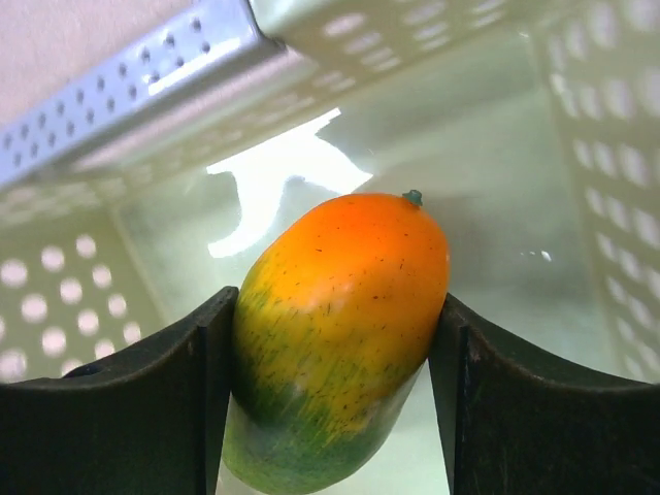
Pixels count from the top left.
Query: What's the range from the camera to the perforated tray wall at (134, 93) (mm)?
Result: Close to 83 millimeters.
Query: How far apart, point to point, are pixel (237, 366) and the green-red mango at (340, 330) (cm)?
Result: The distance is about 3.4 centimeters.
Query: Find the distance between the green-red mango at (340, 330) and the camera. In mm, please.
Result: Depth: 103 millimeters.
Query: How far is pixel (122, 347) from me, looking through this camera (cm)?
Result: Looks like 17.5 centimeters.
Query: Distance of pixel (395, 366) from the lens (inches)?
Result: Roughly 4.2 inches.
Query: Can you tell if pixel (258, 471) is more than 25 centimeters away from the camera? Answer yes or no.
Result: no
